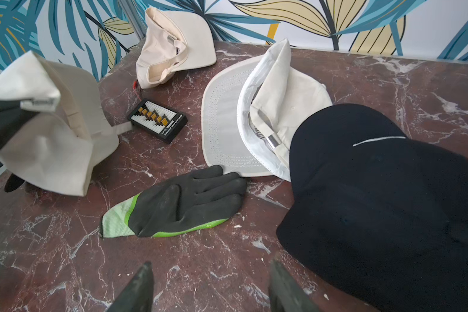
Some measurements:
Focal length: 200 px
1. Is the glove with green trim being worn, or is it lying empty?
Lying empty
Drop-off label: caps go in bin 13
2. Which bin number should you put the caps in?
The caps should go in bin 13.
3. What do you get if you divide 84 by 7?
84 divided by 7 is 12.
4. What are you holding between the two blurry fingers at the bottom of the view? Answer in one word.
Nothing
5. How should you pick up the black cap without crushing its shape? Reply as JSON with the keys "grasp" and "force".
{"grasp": "pinch the edge of the brim", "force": "gentle"}
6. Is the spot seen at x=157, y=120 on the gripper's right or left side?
left
